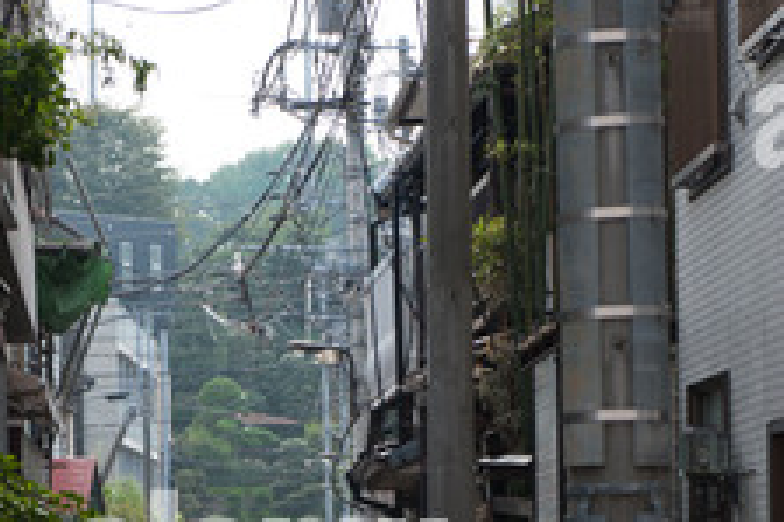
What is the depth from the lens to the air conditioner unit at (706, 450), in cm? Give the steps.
Edge pixels: (706, 426), (706, 476)
Actual span across the line of sight ≈ 32.7 cm
Span in the image = 476 - 426 = 50 px
Focal length ≈ 2570 px
Depth = focal length × actual span / span in the image = 2570 × 32.7 / 50 = 1680.8 cm
